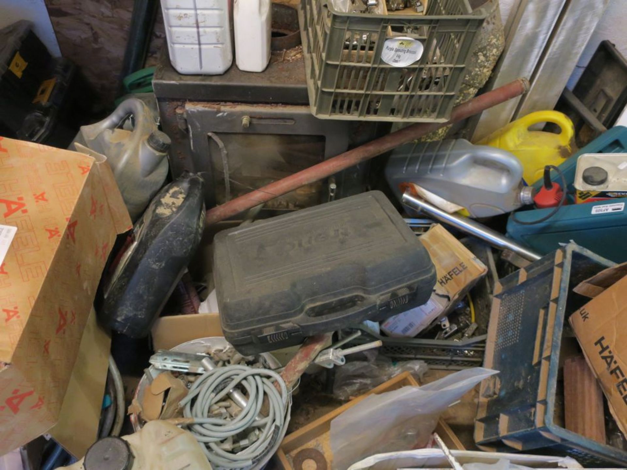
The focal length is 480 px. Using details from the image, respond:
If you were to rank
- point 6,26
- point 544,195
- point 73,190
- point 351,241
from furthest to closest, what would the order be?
point 6,26
point 544,195
point 351,241
point 73,190

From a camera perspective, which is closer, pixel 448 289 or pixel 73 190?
pixel 73 190

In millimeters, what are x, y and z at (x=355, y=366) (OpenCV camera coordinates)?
(138, 432, 1579)

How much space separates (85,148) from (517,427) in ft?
4.22

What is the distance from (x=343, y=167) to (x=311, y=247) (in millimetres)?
331

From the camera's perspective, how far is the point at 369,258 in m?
1.16

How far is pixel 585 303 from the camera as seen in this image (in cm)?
144

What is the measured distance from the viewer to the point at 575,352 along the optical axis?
1512 mm

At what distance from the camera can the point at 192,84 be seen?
1286mm

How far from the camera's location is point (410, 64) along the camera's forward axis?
3.70ft

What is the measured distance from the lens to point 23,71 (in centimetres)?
181

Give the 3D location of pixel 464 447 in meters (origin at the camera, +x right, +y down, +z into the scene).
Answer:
(0.48, 0.67, 1.52)

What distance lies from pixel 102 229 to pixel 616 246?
148 cm

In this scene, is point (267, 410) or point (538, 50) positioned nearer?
point (267, 410)

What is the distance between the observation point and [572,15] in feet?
5.20

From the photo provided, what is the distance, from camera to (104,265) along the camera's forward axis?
1173mm

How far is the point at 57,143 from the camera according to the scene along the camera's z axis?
1818 millimetres

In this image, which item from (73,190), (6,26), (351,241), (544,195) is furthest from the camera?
(6,26)

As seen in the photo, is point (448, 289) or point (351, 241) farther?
point (448, 289)

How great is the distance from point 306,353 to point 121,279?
0.52 m

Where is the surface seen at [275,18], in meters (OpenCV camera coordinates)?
(-0.13, -0.71, 1.57)

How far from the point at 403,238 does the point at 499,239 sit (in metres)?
0.59

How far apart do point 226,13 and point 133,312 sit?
2.66ft
